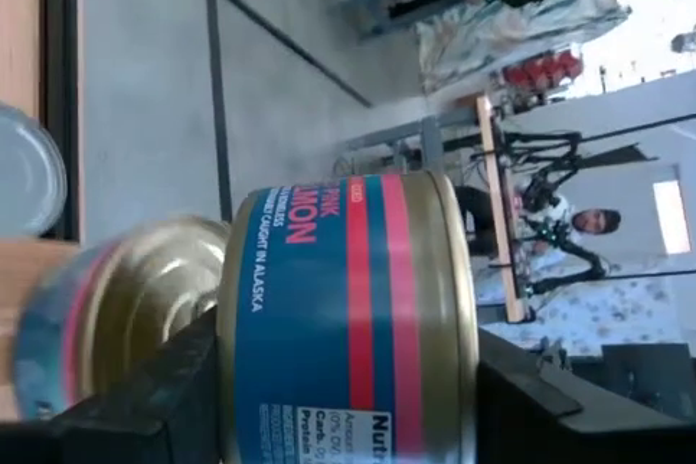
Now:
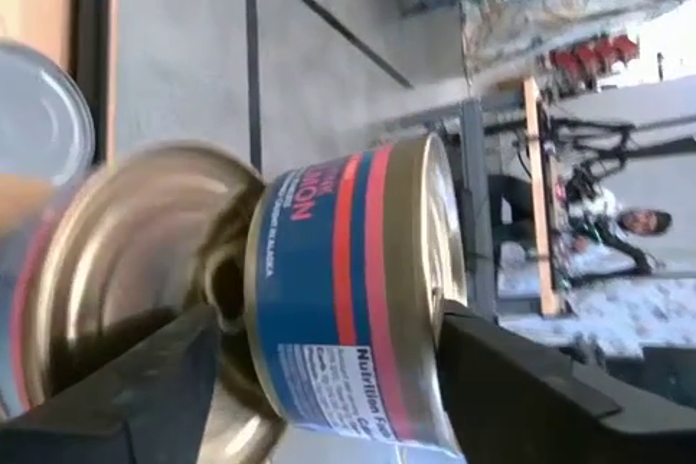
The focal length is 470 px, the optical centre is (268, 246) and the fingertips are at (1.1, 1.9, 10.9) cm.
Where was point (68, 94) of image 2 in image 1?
[42, 144]
